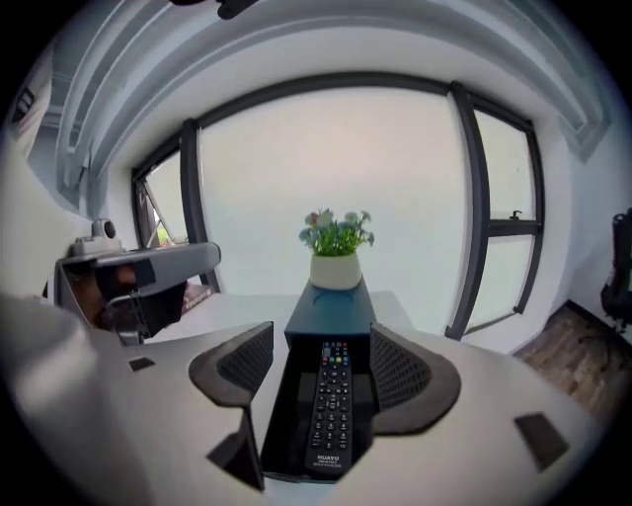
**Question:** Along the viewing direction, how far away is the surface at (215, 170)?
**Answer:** Around 28.8 inches.

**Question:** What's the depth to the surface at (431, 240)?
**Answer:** The surface at (431, 240) sits about 27.5 inches away.

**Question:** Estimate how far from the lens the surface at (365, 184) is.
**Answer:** Around 26.6 inches.

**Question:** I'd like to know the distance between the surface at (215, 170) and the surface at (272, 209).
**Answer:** Estimated: 17.9 inches.

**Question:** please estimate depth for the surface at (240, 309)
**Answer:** About 16.3 inches from the camera.

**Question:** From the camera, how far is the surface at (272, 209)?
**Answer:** That's 29.8 inches.

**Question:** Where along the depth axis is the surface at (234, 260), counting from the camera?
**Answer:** The surface at (234, 260) sits about 34.0 inches away.

